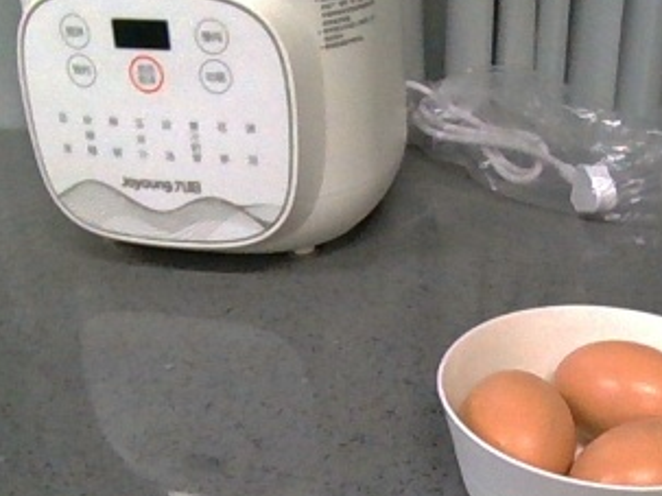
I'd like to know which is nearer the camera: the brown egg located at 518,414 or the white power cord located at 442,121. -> the brown egg
